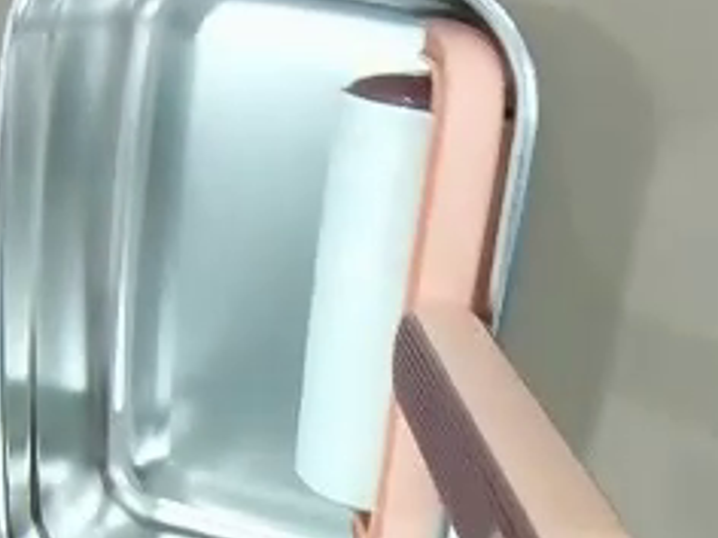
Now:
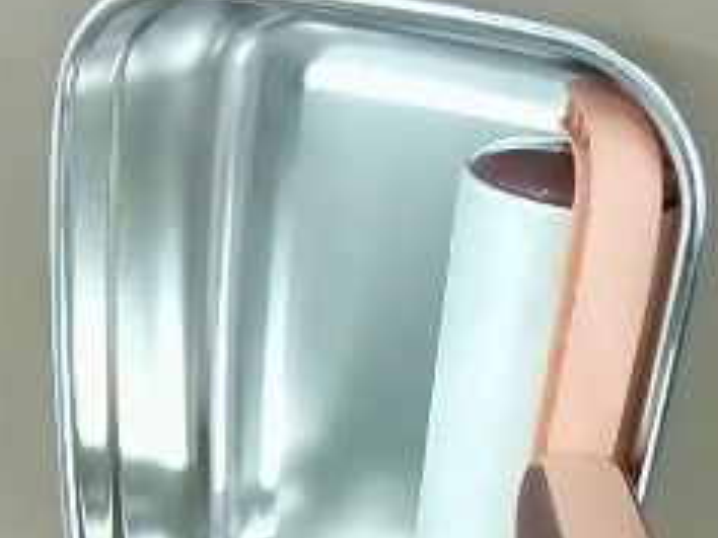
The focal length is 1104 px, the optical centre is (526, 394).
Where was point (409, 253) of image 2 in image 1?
[288, 184]
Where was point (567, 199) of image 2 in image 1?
[427, 104]
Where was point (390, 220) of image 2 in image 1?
[272, 156]
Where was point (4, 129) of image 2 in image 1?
out of view
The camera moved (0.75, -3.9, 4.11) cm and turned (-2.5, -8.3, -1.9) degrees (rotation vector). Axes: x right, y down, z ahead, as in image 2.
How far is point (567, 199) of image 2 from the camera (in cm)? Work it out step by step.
Same point in image 1: (427, 104)
Lens distortion: small
With the camera's turn undone = (427, 104) rotated by (2.5, 8.3, 1.9) degrees = (598, 52)
Shift in y = 52 − 199 = -147 px
Pixels from centre = 52 − 394 = -342 px
Depth = (focal length × move down − pixels from centre × move ahead) / shift = (1104 × (-3.9) − (-342) × 4.11) / (-147) = (-4305.6 − (-1405.62)) / (-147) = -2899.98 / (-147) = 19.7 cm
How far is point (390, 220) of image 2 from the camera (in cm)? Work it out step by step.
Same point in image 1: (272, 156)
Lens distortion: too large to triangulate
Estimated depth ≈ 25.5 cm
